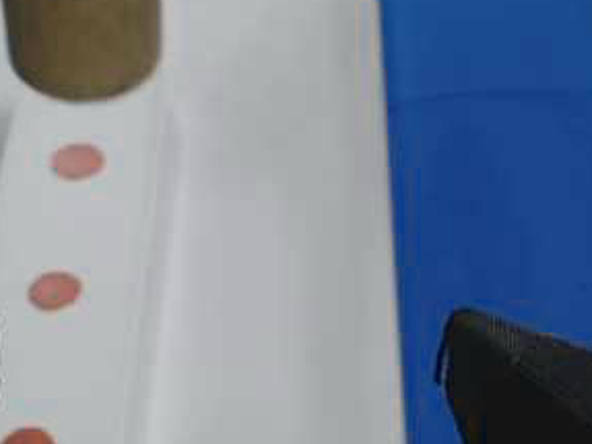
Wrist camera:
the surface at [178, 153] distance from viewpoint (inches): 19.2
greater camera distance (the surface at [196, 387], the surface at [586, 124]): surface at [586, 124]
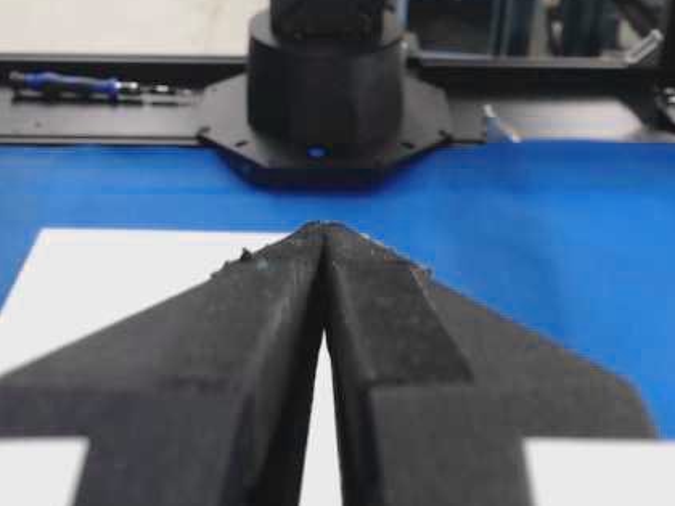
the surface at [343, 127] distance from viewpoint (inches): 29.8
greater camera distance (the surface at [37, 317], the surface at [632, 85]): surface at [632, 85]
